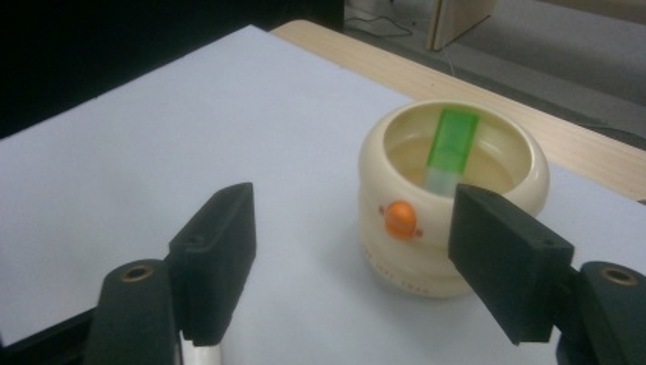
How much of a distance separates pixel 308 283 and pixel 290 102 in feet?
0.723

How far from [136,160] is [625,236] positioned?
431 millimetres

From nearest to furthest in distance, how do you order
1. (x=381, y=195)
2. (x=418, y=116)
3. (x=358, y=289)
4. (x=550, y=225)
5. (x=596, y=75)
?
(x=381, y=195)
(x=418, y=116)
(x=358, y=289)
(x=550, y=225)
(x=596, y=75)

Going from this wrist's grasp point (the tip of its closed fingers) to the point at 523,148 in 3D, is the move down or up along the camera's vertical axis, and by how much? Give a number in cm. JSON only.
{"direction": "up", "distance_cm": 2.8}

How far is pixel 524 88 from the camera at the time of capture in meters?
1.444

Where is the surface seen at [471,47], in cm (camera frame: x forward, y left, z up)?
(167.6, -76.3, 69.5)

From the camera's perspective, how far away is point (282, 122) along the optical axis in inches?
14.13

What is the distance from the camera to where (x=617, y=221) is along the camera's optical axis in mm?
255

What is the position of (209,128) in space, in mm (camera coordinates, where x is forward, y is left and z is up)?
(361, 123, 61)

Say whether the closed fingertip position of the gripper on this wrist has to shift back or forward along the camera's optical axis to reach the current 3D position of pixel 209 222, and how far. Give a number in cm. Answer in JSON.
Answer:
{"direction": "back", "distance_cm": 3.5}

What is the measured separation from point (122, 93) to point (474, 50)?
1.704 metres

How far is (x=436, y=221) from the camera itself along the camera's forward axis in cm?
15.7

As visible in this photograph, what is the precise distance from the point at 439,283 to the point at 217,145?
251mm

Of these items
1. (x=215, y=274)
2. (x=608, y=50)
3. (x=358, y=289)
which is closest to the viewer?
(x=215, y=274)

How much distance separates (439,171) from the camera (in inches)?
8.04

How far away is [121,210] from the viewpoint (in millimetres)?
294

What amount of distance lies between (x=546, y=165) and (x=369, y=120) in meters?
0.199

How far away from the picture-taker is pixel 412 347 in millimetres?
207

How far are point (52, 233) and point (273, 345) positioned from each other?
222 mm

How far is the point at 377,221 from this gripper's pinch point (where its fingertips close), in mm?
87

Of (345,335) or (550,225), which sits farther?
(550,225)

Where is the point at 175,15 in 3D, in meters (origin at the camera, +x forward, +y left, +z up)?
(0.873, 0.388, 0.447)

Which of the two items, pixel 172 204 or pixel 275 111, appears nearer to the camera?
pixel 172 204

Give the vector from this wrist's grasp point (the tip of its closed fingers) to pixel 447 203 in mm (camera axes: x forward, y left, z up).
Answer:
(45, -51, -1)

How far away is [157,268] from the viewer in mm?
67

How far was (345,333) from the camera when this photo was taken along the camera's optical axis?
0.215 m

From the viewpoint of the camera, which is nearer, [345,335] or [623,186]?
[345,335]
